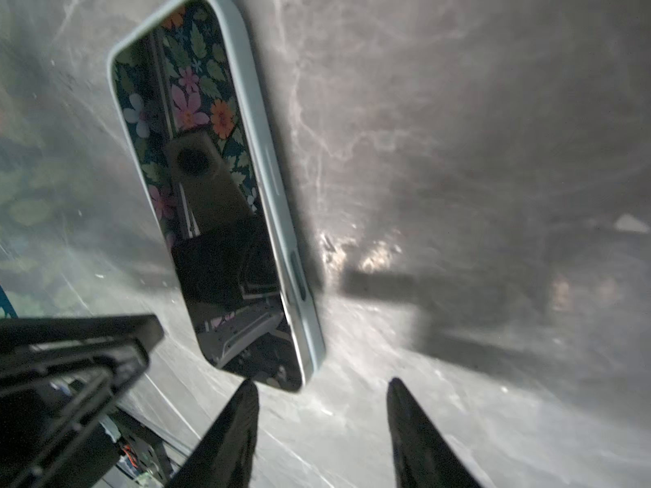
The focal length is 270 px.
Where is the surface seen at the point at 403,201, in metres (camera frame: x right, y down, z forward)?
(0.025, -0.013, 0.090)

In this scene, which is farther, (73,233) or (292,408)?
(73,233)

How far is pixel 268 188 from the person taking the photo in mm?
100

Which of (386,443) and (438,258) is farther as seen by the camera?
(386,443)

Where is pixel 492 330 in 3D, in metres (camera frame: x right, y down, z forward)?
(0.055, 0.027, 0.092)

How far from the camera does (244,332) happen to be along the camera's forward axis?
125mm

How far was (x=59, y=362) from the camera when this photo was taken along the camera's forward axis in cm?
10.0

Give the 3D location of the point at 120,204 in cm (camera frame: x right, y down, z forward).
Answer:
(-13.0, -2.4, 16.9)

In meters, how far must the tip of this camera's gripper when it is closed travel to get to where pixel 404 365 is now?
0.040

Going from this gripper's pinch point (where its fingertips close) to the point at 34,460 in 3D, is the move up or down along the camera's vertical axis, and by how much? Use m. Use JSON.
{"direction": "down", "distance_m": 0.024}

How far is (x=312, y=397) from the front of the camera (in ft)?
0.493

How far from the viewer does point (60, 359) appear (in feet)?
0.327

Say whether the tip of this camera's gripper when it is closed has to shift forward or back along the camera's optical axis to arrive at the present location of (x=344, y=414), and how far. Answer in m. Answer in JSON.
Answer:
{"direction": "forward", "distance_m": 0.048}

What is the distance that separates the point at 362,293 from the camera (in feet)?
0.361

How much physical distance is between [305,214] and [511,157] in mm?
68

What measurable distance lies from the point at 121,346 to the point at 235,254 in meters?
0.057

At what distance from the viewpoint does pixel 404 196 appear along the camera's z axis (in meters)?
0.089

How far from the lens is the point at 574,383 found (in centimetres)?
8.7

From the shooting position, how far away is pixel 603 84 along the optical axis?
0.061 meters

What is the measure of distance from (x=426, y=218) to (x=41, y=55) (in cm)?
22.5

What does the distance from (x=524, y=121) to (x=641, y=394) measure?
0.080m

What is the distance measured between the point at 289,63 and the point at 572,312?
11.1cm

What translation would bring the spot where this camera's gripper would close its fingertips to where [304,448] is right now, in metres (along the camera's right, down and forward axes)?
(-0.009, 0.071, 0.078)

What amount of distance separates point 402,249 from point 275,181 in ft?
0.169

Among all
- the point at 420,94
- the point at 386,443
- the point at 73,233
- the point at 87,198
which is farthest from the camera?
the point at 73,233

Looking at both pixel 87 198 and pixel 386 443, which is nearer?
pixel 386 443

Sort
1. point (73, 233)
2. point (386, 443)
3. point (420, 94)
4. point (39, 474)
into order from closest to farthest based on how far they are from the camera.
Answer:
point (420, 94) → point (39, 474) → point (386, 443) → point (73, 233)
